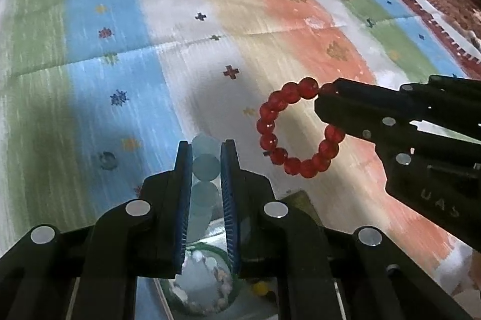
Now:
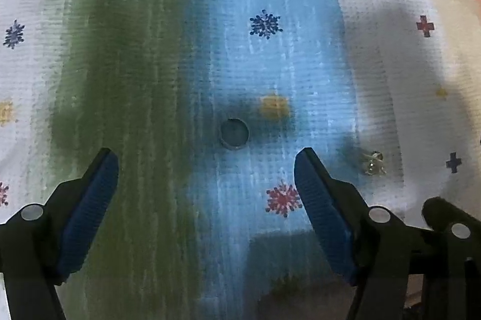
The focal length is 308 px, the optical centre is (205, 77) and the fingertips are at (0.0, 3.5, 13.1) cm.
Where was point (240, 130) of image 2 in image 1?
[111, 158]
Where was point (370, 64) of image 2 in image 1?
[189, 105]
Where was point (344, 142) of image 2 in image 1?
[177, 154]
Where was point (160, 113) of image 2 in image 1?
[66, 158]
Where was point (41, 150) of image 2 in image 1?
[2, 189]
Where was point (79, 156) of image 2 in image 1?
[25, 189]
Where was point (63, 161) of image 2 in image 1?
[17, 193]
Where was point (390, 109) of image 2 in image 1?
[206, 129]
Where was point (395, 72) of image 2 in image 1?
[208, 106]
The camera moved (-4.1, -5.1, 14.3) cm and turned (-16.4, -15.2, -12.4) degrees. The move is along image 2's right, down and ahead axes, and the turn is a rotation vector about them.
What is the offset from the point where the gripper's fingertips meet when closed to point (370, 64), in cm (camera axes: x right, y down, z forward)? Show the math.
In image 1: (189, 105)
Lens distortion: too large to triangulate
Depth by eye: about 19.8 cm
Right of the camera: about 11.8 cm
Down from the camera: about -0.9 cm
Offset = (right, down, depth) - fingertips = (11.8, -0.9, 19.8) - (0.0, 3.5, 13.1) = (11.8, -4.4, 6.7) cm
Would closing now pinch that exact spot? no
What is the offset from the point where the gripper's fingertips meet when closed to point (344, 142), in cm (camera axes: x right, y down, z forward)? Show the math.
In image 1: (177, 154)
Lens distortion: too large to triangulate
Depth by eye: about 18.1 cm
Right of the camera: about 8.9 cm
Down from the camera: about 4.2 cm
Offset = (right, down, depth) - fingertips = (8.9, 4.2, 18.1) - (0.0, 3.5, 13.1) = (8.9, 0.7, 5.0) cm
Would closing now pinch that exact spot? no
